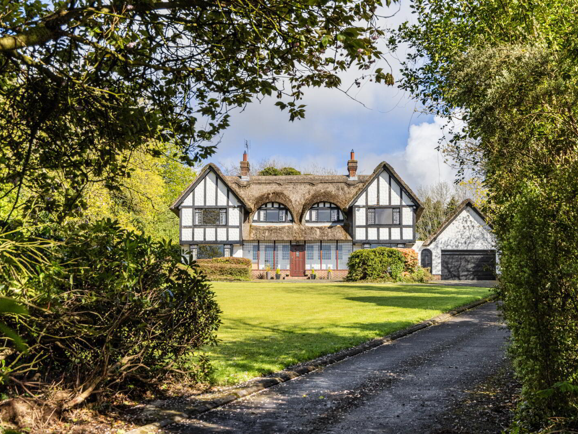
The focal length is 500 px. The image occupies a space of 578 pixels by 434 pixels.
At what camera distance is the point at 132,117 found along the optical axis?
18.9 ft

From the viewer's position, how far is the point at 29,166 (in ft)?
21.9

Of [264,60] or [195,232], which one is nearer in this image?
[264,60]

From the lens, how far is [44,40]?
470 cm

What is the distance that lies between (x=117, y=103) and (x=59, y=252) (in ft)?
6.34

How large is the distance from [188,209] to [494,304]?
28.3 m

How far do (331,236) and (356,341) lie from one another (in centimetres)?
3224

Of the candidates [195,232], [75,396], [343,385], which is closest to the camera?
[75,396]

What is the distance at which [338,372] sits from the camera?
8.50 meters

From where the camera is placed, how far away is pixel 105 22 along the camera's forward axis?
16.7ft

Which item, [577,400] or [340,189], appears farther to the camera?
[340,189]

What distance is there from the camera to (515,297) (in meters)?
5.24

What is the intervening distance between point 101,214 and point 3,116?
72.5ft

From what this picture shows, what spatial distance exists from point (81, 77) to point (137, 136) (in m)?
1.06

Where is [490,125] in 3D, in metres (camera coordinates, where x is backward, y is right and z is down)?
(-6.60, 2.70, -1.23)

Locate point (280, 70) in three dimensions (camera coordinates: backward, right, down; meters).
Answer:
(-6.29, -0.11, -1.85)

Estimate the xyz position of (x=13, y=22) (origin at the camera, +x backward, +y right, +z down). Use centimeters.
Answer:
(-558, -306, -215)

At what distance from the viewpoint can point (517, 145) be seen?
242 inches

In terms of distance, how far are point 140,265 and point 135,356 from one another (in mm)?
1108

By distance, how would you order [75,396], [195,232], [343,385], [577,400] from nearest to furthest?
[577,400] < [75,396] < [343,385] < [195,232]

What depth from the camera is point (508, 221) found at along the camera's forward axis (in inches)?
232

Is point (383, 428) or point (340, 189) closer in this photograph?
point (383, 428)

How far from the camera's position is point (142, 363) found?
21.5 feet
